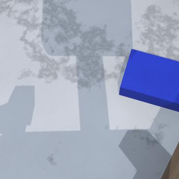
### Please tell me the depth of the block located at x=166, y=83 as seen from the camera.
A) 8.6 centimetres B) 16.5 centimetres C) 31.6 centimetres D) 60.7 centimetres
B

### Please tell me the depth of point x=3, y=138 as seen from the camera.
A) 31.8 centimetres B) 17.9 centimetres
B

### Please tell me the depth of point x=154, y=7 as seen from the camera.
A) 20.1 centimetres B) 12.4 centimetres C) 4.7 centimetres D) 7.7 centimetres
A

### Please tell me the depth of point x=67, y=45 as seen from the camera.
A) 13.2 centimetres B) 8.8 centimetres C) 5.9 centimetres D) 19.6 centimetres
D

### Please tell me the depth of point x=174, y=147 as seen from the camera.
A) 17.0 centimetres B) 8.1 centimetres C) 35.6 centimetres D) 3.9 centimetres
A

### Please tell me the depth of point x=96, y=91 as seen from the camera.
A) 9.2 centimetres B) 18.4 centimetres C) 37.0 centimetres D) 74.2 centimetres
B

